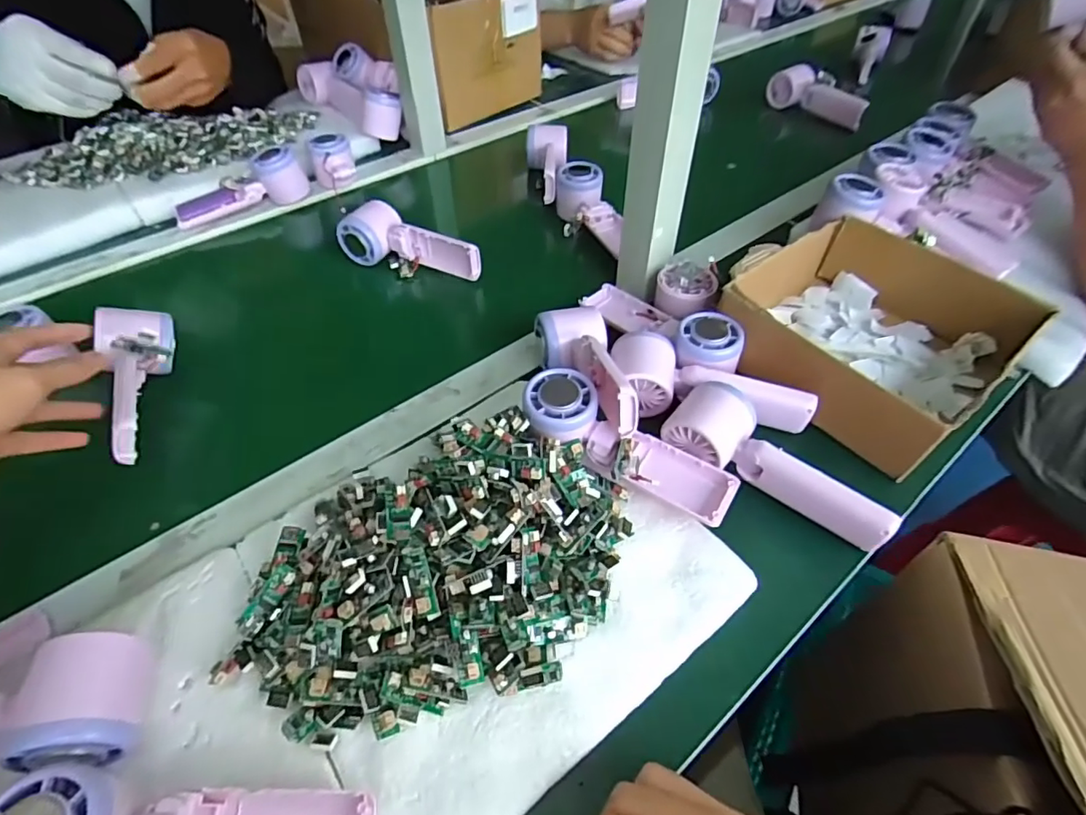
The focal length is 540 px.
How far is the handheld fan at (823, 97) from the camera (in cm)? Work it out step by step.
Endpoints: (769, 79), (867, 108)
True span ≈ 16.2 cm
Apparent span = √((867 − 769)² + (108 − 79)²) = 102 px
Depth = focal length × true span / apparent span = 540 × 16.2 / 102 = 85.8 cm
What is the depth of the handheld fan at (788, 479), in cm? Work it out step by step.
Endpoints: (680, 404), (900, 525)
True span ≈ 18.8 cm
Apparent span = √((900 − 680)² + (525 − 404)²) = 251 px
Depth = focal length × true span / apparent span = 540 × 18.8 / 251 = 40.4 cm
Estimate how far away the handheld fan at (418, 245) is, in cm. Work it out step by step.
Endpoints: (335, 230), (479, 251)
True span ≈ 16.2 cm
Apparent span = √((479 − 335)² + (251 − 230)²) = 146 px
Depth = focal length × true span / apparent span = 540 × 16.2 / 146 = 59.9 cm
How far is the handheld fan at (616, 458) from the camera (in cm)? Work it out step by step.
Endpoints: (526, 382), (725, 516)
True span ≈ 17.7 cm
Apparent span = √((725 − 526)² + (516 − 382)²) = 240 px
Depth = focal length × true span / apparent span = 540 × 17.7 / 240 = 39.8 cm
